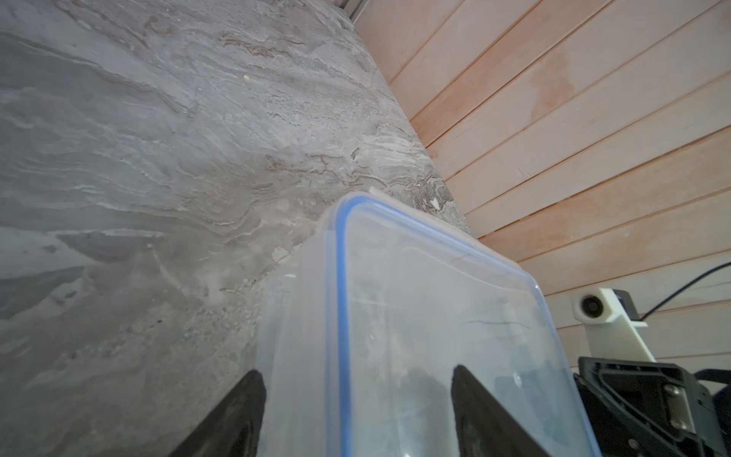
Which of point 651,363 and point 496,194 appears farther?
point 496,194

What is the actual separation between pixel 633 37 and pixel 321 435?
1.598 feet

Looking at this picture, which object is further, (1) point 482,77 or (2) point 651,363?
(1) point 482,77

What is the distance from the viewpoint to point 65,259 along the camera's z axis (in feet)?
0.35

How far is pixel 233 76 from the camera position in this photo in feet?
0.66

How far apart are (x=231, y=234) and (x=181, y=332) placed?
0.181 feet

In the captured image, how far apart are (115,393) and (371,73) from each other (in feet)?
1.34

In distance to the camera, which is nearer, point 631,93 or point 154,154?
point 154,154

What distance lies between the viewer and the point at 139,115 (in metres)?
0.15

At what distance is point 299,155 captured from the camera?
0.715 ft

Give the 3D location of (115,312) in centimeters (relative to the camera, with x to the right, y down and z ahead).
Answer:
(-10.5, 3.2, 11.1)

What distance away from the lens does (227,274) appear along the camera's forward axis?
14.6 cm

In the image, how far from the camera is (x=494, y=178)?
0.43m

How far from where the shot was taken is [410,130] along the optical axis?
392mm

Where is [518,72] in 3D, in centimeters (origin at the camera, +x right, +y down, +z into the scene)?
(22.8, -21.6, 36.7)

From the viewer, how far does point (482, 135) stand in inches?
16.48

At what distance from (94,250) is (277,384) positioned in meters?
0.10
